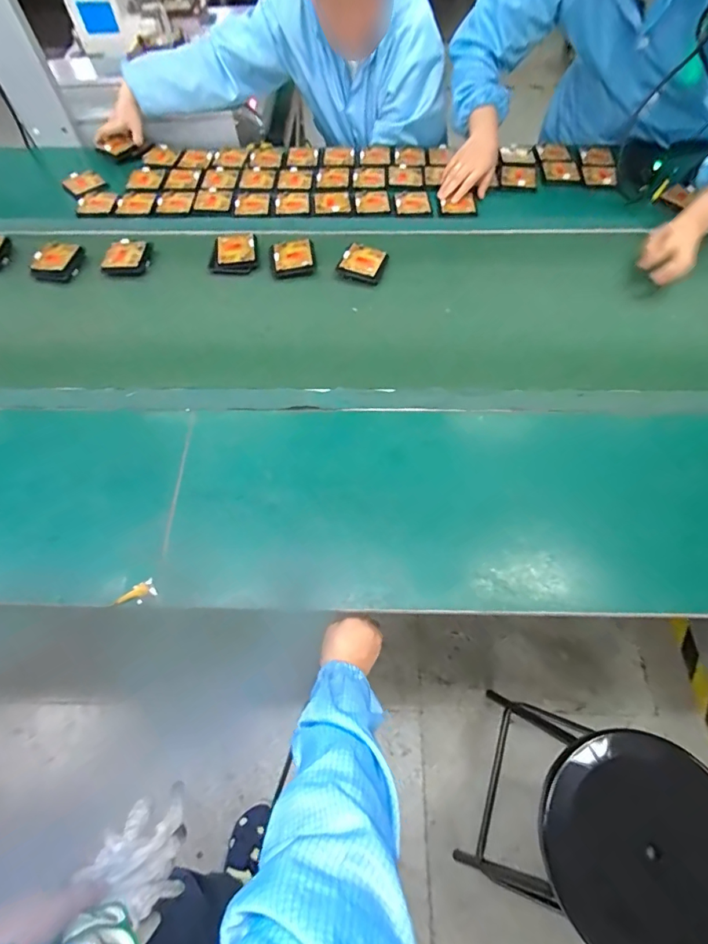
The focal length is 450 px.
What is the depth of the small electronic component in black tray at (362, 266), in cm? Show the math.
Endpoints: (340, 258), (383, 269)
Real span ≈ 8.3 cm
Span in pixels = √((383 - 340)² + (269 - 258)²) = 44 px
Depth = focal length × real span / span in pixels = 450 × 8.3 / 44 = 84.9 cm
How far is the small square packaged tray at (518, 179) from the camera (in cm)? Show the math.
Endpoints: (499, 177), (537, 179)
Real span ≈ 8.2 cm
Span in pixels = √((537 - 499)² + (179 - 177)²) = 38 px
Depth = focal length × real span / span in pixels = 450 × 8.2 / 38 = 97.1 cm
